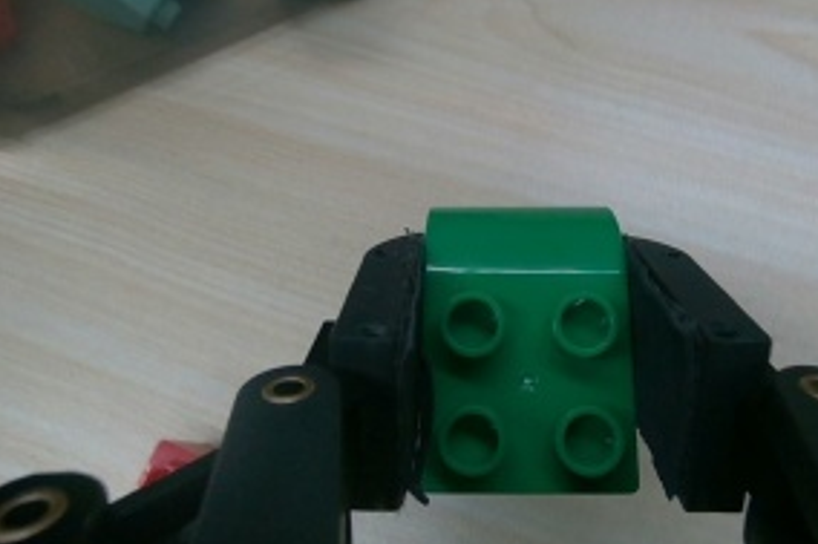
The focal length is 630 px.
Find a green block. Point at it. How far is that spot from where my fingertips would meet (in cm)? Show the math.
Where the fingertips would meet: pixel (517, 280), depth ≈ 11.2 cm
Green block: pixel (525, 309), depth ≈ 9.4 cm
Forward = object depth − fingertip depth = 9.4 − 11.2 = -1.8 cm
Right of the fingertips ≈ 0.0 cm
Down from the fingertips ≈ 0.3 cm
Straight-line distance = √(forward² + right² + down²) = √((-1.8)² + 0.0² + 0.3²) = 1.8 cm
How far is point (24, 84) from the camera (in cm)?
17.7
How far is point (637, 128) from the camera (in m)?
0.176
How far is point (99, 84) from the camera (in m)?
0.190
